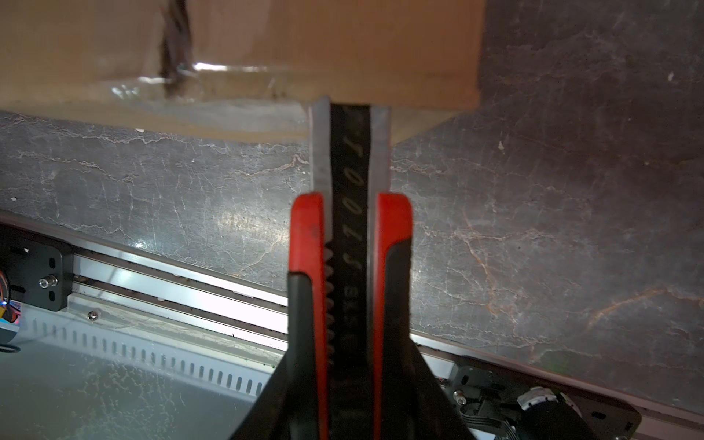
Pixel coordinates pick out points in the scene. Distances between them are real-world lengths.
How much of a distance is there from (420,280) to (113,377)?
35.6cm

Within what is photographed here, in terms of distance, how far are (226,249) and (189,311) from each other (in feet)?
0.279

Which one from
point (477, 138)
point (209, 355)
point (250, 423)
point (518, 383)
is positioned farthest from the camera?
point (209, 355)

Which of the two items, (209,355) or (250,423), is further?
(209,355)

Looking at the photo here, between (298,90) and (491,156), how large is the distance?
0.214 m

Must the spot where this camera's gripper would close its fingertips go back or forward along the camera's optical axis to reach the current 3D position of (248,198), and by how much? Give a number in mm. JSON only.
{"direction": "forward", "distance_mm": 141}

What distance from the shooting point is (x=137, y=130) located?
0.743ft

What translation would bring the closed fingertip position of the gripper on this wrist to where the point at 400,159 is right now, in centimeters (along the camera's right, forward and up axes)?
(4.8, 12.9, 9.6)

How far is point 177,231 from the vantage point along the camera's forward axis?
245mm

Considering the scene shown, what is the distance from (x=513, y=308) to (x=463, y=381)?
0.095 metres

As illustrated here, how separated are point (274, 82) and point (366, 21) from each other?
0.024m

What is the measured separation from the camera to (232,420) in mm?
285

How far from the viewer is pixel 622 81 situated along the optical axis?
204mm

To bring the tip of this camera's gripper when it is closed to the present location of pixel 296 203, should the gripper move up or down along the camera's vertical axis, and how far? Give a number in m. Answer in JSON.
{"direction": "up", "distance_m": 0.053}

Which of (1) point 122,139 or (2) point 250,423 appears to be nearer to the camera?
(2) point 250,423

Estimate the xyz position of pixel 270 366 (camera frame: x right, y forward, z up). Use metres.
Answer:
(-0.083, 0.269, -0.156)

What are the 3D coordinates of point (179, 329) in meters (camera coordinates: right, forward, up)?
(-0.179, 0.265, -0.116)

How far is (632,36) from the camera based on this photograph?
198mm

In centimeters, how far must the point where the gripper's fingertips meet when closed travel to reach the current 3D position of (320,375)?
4.0

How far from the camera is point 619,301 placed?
24.3cm

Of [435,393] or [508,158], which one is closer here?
[435,393]

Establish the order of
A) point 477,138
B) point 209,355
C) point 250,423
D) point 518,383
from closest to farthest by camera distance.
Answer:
point 250,423, point 477,138, point 518,383, point 209,355

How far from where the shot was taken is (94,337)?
271 millimetres

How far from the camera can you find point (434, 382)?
5.8cm

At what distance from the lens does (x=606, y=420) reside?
10.13 inches

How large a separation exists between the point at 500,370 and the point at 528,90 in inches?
9.94

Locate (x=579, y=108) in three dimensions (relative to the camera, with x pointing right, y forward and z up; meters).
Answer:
(0.196, 0.210, 0.083)
